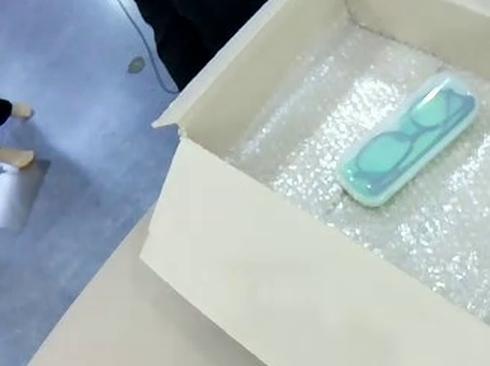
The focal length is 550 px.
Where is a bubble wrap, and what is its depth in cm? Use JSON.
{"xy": [489, 225], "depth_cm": 48.9}
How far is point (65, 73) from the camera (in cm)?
202.0
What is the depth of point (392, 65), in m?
0.583
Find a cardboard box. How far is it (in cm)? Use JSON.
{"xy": [398, 362], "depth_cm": 39.4}
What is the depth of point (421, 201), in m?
0.513
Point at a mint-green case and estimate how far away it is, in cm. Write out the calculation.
Position in the image: (437, 112)
Opposite edges: (389, 119), (427, 162)
Size in the image = √((427 - 389)² + (162 - 119)²) = 57 px
Real size ≈ 5.7 cm
Depth = focal length × real size / size in the image = 550 × 5.7 / 57 = 55.0 cm
